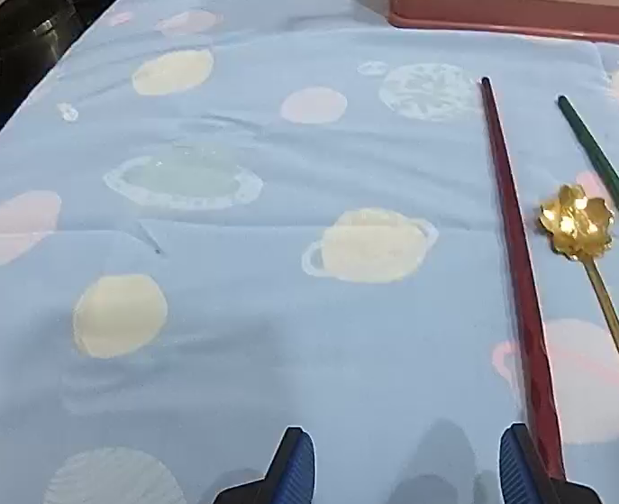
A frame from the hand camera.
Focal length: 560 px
Estimate depth: pixel x=529, y=367.
A) 94 mm
B) 60 mm
C) 149 mm
D) 38 mm
C
Can you tell me which is farther away, the light blue planet-print cloth @ x=222, y=269 or pixel x=222, y=415?
A) the light blue planet-print cloth @ x=222, y=269
B) pixel x=222, y=415
A
What is the true 3D distance from pixel x=30, y=176 to the light blue planet-print cloth @ x=222, y=269?
A) 126 mm
B) 327 mm
C) 203 mm
D) 526 mm
A
Given 400 mm, is the dark red chopstick @ x=519, y=286 nearer the camera than that?
A) No
B) Yes
B
What's the distance from my viewpoint to pixel x=30, y=176?
A) 388 mm
B) 622 mm
C) 242 mm
D) 997 mm
C
I'm trying to tell which is farther from the camera, pixel x=222, y=326 or pixel x=386, y=187.
A) pixel x=386, y=187
B) pixel x=222, y=326
A
How far away does pixel x=140, y=334 sit from the point where this was shot?
A) 175 mm
B) 88 mm
C) 45 mm
D) 347 mm
A
